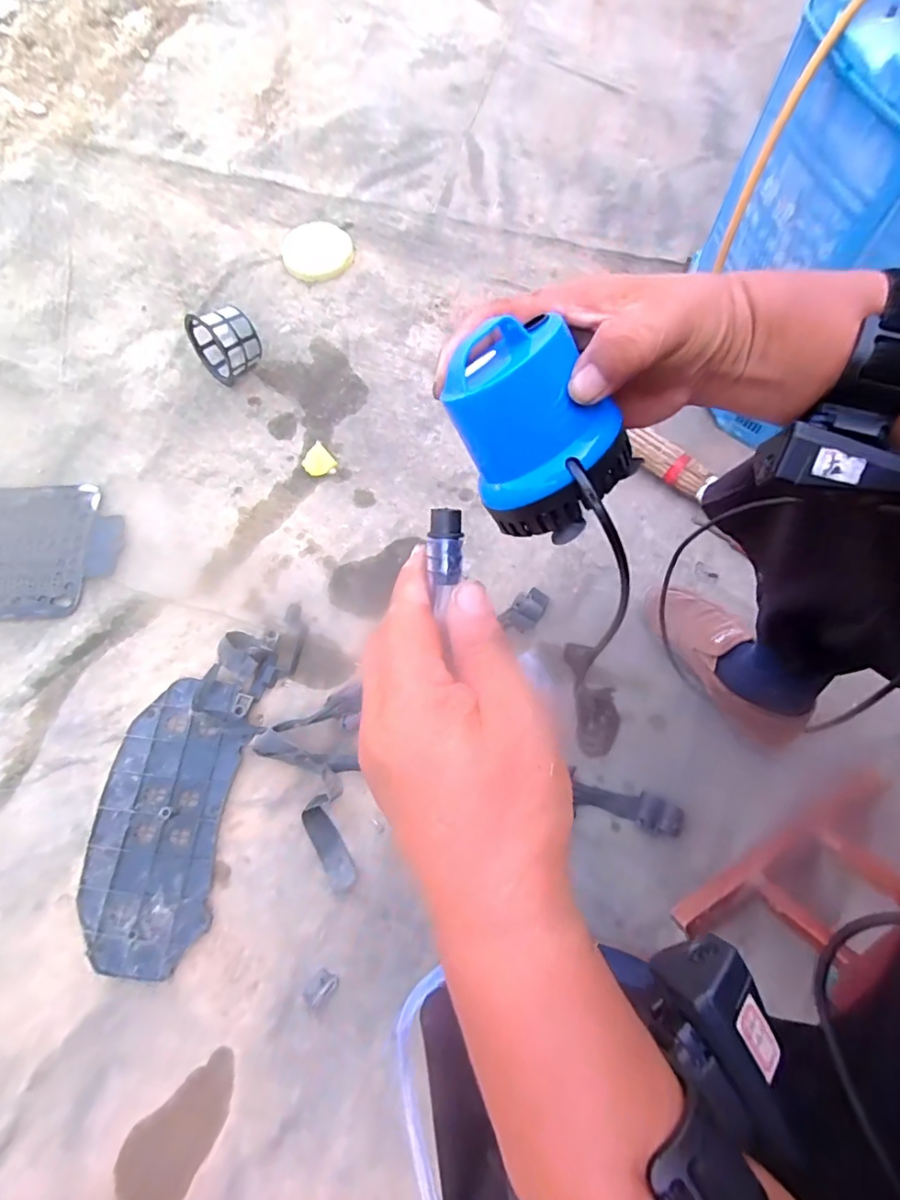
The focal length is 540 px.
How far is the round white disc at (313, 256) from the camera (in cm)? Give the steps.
Endpoints: (280, 252), (354, 252)
True size ≈ 14.3 cm
Apparent size = 354 - 280 = 74 px
Distance from the camera = focal length · true size / apparent size = 540 · 14.3 / 74 = 104.4 cm
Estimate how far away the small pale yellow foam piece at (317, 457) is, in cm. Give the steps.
Endpoints: (309, 448), (334, 473)
True size ≈ 5.7 cm
Apparent size = √((334 - 309)² + (473 - 448)²) = 35 px
Distance from the camera = focal length · true size / apparent size = 540 · 5.7 / 35 = 87.9 cm
